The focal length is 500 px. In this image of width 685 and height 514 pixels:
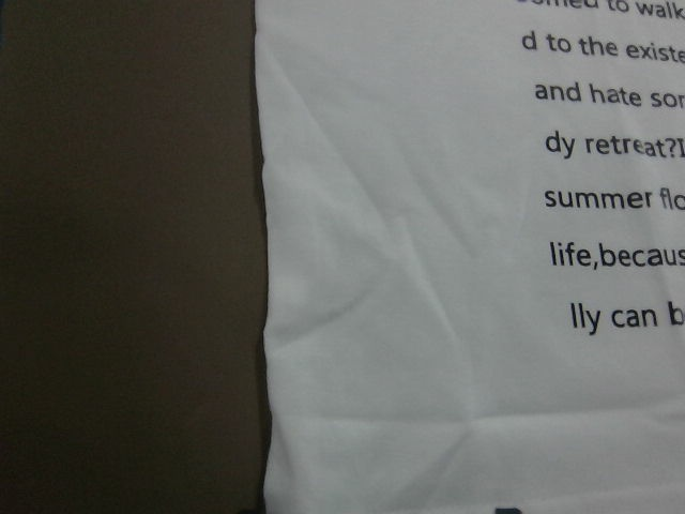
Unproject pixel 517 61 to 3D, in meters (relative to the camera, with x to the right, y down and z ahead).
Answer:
(0.071, -0.080, 0.201)

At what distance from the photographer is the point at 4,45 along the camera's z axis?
0.166 metres

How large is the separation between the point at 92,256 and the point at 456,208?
0.405 ft

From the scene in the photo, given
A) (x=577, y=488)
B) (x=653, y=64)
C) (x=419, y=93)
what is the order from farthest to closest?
(x=653, y=64) > (x=419, y=93) > (x=577, y=488)

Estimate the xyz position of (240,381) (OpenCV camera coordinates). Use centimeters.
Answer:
(-3.2, 3.8, 15.5)

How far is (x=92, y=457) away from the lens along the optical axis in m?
0.143

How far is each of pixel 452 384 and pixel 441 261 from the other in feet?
0.138

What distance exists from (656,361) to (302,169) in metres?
0.145

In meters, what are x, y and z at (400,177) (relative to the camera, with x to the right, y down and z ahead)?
(0.021, -0.030, 0.180)

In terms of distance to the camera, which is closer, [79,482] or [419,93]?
[79,482]

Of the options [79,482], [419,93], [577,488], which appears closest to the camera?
[79,482]

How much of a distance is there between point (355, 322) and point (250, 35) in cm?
11.2

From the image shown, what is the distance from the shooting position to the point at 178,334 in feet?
0.508

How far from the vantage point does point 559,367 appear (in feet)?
0.569

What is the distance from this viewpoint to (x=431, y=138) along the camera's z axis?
186 mm

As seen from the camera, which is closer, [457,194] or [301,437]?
[301,437]

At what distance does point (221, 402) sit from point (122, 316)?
4.0cm

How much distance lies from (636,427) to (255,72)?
18.4 centimetres

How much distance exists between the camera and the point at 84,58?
0.170 metres

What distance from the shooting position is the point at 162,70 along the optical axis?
6.84 inches

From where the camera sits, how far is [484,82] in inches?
7.71

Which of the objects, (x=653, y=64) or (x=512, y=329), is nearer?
(x=512, y=329)

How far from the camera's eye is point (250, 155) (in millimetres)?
172
